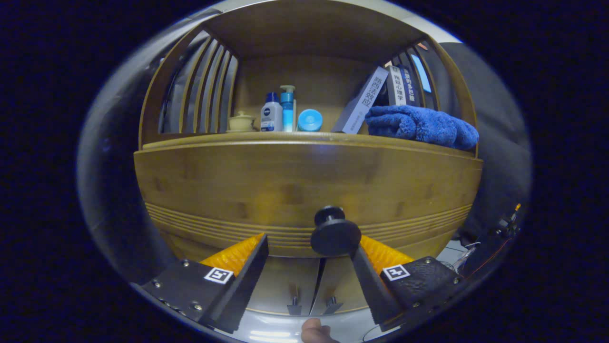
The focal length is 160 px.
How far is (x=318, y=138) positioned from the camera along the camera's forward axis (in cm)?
12.8

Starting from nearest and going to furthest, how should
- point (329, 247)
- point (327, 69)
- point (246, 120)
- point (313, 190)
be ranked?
point (329, 247) < point (313, 190) < point (246, 120) < point (327, 69)

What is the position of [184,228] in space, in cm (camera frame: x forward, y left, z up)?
(14.4, 16.2, -7.6)

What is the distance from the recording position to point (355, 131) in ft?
1.049

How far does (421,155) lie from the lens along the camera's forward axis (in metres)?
0.131

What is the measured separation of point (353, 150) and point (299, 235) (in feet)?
0.356

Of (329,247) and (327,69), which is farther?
(327,69)

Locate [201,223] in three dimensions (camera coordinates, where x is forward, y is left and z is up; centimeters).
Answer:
(14.2, 12.4, -6.1)

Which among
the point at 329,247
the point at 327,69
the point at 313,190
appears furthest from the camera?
the point at 327,69

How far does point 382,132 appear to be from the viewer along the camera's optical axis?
21.8cm

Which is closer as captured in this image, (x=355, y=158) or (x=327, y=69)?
(x=355, y=158)

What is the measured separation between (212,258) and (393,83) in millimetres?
479

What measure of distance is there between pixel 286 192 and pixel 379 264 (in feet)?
0.332

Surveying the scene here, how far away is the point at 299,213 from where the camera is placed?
142mm

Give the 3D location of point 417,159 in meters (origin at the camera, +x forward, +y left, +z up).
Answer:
(0.132, -0.113, 0.022)

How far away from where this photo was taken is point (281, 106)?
363mm

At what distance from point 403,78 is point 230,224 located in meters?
0.496

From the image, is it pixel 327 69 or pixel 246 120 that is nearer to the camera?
pixel 246 120

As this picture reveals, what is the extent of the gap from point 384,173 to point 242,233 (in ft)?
0.524

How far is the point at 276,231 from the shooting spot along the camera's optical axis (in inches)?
5.79

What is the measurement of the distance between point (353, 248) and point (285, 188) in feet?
0.275

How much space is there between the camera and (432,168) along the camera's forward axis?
0.136m

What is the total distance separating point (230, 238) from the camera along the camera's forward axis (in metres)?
0.148
